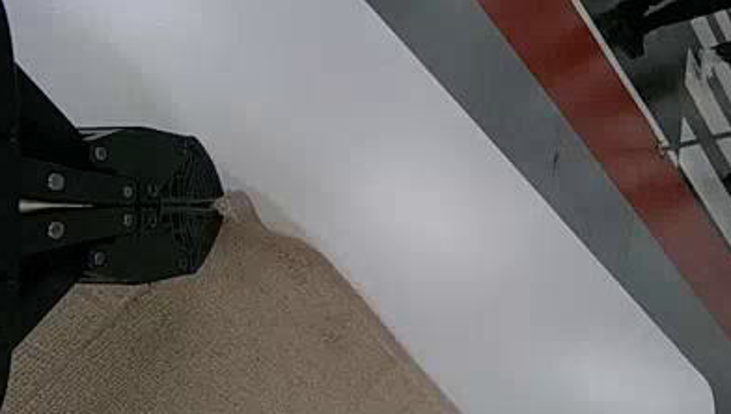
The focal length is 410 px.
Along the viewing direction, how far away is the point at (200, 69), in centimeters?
23.6 cm or so.
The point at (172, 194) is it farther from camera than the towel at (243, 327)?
no
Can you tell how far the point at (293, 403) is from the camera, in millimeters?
Looks like 236 mm.
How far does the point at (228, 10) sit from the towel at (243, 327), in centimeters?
My estimate is 19.6 cm.
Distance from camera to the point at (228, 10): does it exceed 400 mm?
no
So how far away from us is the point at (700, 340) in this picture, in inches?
Looks like 108.7 in.
